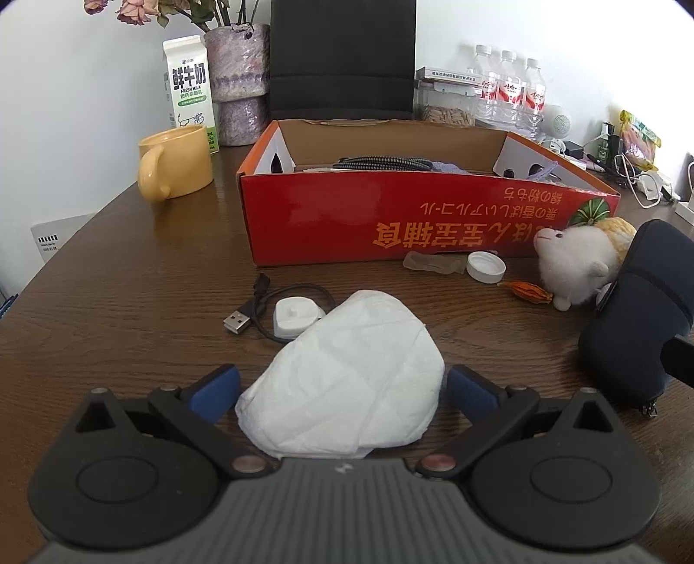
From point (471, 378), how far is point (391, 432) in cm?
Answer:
3.9
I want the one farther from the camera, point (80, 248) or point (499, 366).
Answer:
point (80, 248)
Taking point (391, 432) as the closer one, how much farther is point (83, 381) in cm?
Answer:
2.2
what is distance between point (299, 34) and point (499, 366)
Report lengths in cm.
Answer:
57.3
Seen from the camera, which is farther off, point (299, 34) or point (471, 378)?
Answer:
point (299, 34)
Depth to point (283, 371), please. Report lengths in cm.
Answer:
14.0
